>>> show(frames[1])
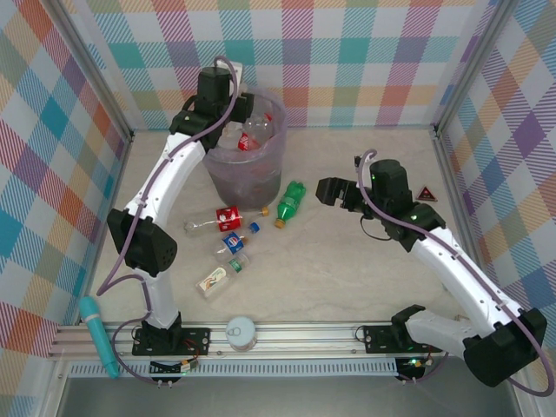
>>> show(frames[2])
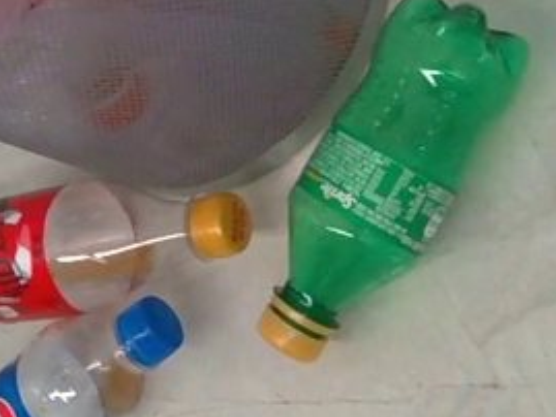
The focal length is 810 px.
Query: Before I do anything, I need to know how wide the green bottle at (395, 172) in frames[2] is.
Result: 5.8 centimetres
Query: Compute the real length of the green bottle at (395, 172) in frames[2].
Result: 16.2 centimetres
